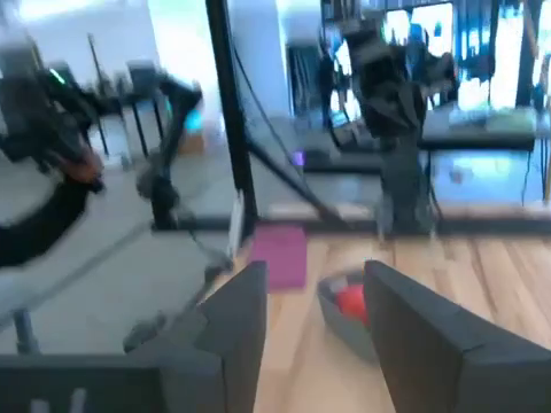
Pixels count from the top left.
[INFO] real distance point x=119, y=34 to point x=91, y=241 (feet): 10.4
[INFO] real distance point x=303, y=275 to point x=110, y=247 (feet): 9.6
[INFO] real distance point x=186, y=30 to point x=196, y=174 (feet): 7.2
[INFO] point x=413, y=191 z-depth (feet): 2.6
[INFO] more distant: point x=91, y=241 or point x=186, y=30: point x=186, y=30
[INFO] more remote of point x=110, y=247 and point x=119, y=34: point x=119, y=34
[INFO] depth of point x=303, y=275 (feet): 2.3
